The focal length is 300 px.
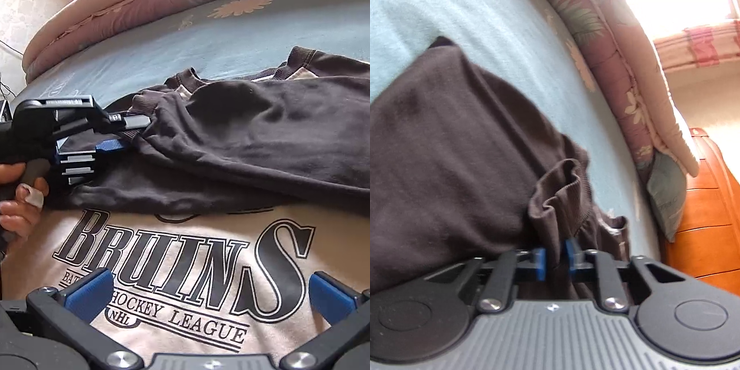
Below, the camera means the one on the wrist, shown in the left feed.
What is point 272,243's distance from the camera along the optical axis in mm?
177

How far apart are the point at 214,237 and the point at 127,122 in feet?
0.533

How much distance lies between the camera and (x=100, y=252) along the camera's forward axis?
0.250 m

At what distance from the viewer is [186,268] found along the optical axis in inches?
7.90

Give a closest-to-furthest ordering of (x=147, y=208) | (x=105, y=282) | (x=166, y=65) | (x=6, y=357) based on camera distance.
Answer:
(x=6, y=357) → (x=105, y=282) → (x=147, y=208) → (x=166, y=65)

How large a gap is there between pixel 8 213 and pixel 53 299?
204 mm

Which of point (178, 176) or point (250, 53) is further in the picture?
point (250, 53)

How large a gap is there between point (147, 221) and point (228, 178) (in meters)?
0.079

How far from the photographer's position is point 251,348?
142mm

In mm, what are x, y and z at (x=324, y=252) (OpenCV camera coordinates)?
(79, 38, 156)

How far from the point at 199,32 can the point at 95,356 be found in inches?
23.52

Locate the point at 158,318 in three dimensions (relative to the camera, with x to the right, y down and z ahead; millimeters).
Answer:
(-18, 85, 181)

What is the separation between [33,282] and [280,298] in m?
0.233

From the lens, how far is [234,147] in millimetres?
251

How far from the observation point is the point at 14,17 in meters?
1.626

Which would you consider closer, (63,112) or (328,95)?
(328,95)

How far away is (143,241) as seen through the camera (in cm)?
23.5

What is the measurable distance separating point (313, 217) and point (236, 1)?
64.3 cm

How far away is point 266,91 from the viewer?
0.898 ft

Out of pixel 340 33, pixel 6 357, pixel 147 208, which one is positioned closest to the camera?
pixel 6 357

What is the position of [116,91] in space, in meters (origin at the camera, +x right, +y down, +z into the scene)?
(-0.121, -0.163, 0.500)

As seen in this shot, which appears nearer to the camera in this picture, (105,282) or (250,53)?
(105,282)

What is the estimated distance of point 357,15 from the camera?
0.352 meters
